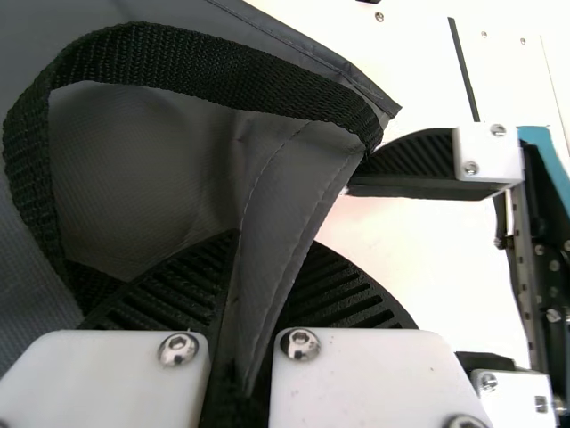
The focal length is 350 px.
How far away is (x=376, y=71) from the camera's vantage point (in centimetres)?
43.6

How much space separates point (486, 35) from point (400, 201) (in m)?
0.380

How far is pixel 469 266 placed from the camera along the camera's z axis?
0.478 metres

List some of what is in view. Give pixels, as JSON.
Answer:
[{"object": "gray emart bag", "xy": [134, 174]}]

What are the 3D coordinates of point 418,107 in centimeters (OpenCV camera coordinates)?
(18.0, -13.6, 46.7)

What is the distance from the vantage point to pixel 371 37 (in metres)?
0.441

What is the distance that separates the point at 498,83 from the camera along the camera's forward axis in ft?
1.901

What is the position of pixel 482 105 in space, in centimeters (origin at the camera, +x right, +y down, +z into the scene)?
(31.3, -16.3, 54.6)

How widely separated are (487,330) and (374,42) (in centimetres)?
42.0

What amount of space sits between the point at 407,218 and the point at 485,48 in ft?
1.200

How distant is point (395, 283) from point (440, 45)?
0.361m

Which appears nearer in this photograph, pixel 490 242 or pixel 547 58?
pixel 490 242

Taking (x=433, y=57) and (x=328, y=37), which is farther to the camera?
(x=433, y=57)

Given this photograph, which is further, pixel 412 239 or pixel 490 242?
pixel 490 242

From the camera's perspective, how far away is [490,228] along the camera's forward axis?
1.686 ft

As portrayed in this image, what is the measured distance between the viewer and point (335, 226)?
1.222ft

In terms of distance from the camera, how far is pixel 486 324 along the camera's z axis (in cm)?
48.1

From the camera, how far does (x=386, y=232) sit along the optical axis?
0.409 meters
